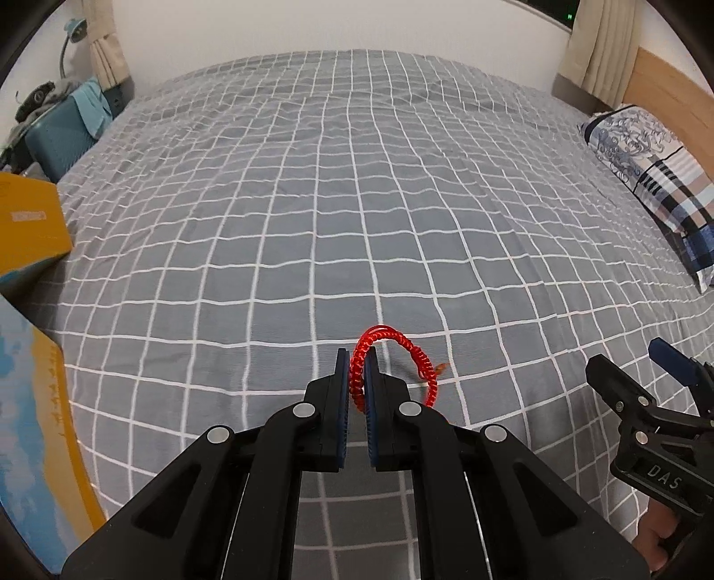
[INFO] the point at (200, 119) observed depth: 18.3 in
[INFO] depth at the point at (325, 394): 3.3 in
[INFO] the point at (521, 298) distance from lens: 8.5 in
[INFO] distance camera to the point at (365, 83): 21.7 in
[INFO] nearer to lens (the point at (342, 203) / the point at (359, 103)): the point at (342, 203)
[INFO] the point at (555, 145) observed depth: 19.5 in
